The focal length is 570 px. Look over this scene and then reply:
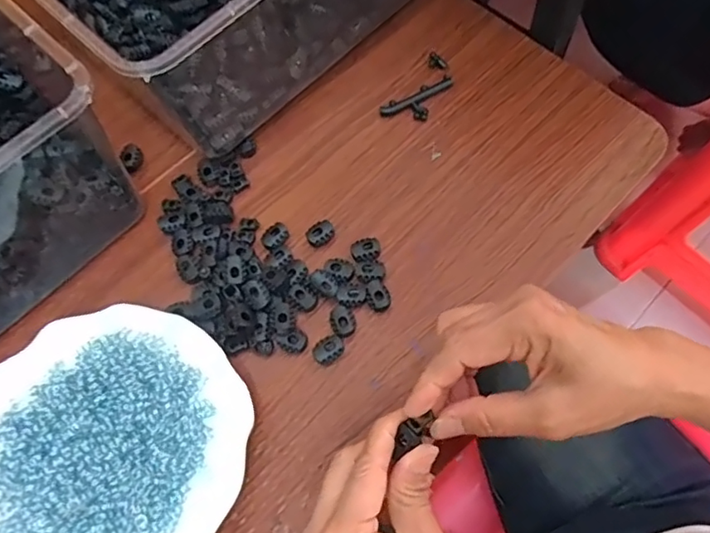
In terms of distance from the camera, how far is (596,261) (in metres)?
0.974

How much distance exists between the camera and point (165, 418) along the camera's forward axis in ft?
1.245

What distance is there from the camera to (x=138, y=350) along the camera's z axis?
15.61 inches

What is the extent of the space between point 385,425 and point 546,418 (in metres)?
0.085

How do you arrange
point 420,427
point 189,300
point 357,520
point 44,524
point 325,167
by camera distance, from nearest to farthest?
point 357,520 < point 420,427 < point 44,524 < point 189,300 < point 325,167

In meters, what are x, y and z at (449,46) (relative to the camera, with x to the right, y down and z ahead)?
(0.084, -0.196, 0.499)

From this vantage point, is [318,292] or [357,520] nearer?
[357,520]

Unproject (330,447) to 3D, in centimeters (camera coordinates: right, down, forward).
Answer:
(-1.7, 12.5, 39.2)

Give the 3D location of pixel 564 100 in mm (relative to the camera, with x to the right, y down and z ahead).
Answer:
(179, -142, 476)

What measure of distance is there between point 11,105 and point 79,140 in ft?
0.216

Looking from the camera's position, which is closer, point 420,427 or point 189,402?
point 420,427

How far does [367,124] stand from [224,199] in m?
0.135

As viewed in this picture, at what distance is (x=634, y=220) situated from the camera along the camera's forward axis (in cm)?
86.2

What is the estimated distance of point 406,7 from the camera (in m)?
0.517

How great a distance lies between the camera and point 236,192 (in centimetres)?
46.2

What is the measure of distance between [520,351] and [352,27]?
33.9 centimetres

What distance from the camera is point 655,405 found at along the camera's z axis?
280mm

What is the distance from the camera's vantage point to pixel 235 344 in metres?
0.409

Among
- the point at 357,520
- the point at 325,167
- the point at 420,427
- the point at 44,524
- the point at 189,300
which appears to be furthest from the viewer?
the point at 325,167

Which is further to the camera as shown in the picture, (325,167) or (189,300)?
(325,167)

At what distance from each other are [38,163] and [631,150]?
0.460 meters

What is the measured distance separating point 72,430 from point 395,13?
420 millimetres

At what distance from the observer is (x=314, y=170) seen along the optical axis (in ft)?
1.543
